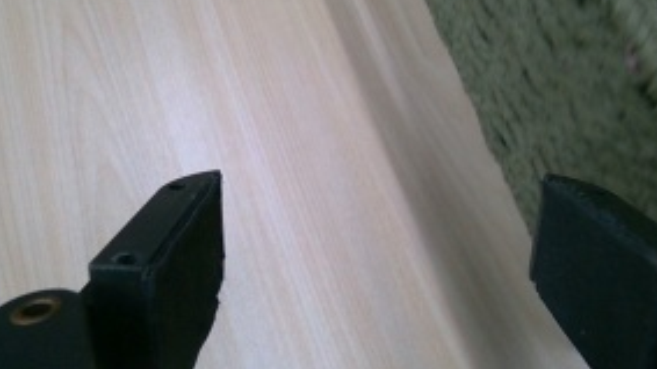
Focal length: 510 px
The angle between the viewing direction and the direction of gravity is 14 degrees.
